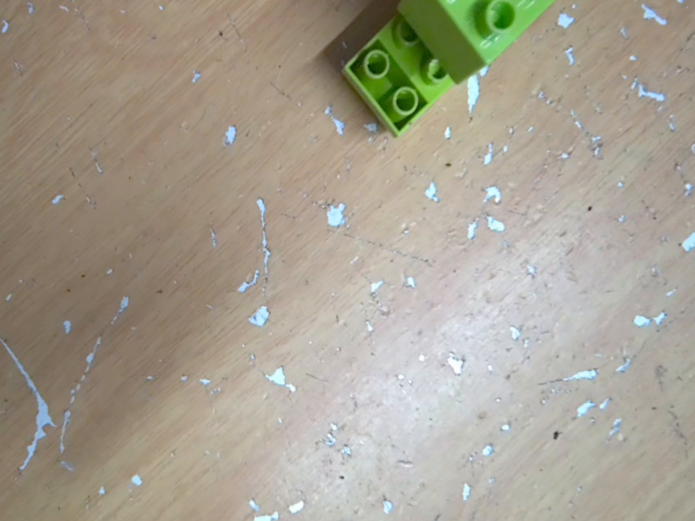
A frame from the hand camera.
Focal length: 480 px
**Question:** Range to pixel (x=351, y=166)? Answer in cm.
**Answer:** It's roughly 20.8 cm from the lens.

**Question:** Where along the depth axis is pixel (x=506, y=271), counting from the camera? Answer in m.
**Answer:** That's 0.227 m.

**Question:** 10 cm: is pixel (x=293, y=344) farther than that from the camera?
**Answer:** Yes

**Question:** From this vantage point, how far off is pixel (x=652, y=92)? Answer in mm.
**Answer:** About 243 mm.

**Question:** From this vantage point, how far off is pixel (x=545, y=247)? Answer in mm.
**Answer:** I'd say 231 mm.

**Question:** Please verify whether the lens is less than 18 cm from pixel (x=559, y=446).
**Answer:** No

